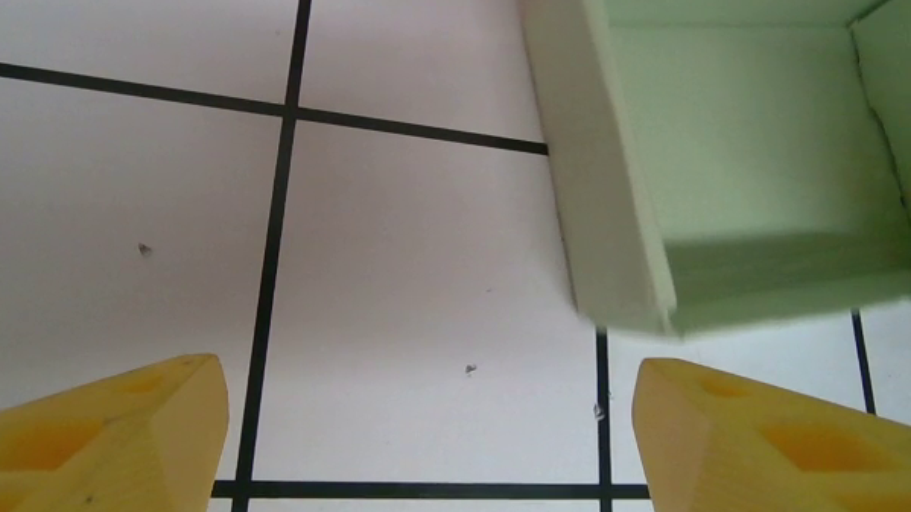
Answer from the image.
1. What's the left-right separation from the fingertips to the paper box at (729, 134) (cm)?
10.9 cm to the right, more or less.
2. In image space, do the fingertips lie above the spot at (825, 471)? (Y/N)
Y.
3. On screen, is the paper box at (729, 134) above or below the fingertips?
The paper box at (729, 134) appears above the fingertips in the image.
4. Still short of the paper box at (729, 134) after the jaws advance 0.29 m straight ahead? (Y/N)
N
